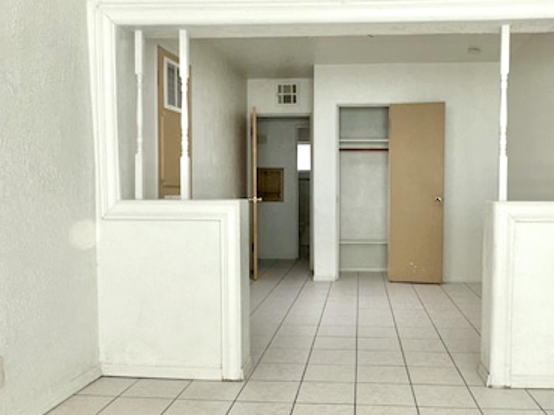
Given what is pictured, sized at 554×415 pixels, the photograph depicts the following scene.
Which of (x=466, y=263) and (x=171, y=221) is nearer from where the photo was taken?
(x=171, y=221)

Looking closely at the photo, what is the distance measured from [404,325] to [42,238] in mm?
2715

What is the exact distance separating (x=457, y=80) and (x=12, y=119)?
4802mm

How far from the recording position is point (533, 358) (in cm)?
274

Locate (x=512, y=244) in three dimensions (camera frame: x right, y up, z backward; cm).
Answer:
(129, -20, -273)

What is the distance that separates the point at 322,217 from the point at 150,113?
9.12ft

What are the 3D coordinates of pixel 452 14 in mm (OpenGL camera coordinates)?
(952, 1041, -2746)

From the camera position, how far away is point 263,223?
815 centimetres

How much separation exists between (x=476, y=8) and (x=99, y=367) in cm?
294

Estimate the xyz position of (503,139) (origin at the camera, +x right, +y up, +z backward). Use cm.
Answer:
(129, 39, -284)

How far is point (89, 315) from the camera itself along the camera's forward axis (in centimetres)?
306

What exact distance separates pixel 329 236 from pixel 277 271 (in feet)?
3.76

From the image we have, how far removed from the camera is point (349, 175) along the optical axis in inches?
267

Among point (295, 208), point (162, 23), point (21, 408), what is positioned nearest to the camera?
point (21, 408)

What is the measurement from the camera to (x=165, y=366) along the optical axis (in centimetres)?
309

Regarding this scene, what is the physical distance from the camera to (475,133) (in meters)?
5.85

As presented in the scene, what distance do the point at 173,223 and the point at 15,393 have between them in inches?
43.9

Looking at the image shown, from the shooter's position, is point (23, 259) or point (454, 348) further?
point (454, 348)

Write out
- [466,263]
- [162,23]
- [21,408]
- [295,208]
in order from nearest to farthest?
[21,408]
[162,23]
[466,263]
[295,208]

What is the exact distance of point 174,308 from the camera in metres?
3.07

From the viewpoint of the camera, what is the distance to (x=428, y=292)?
5.38m

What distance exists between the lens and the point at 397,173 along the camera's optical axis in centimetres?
590

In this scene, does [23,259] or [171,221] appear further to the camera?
[171,221]
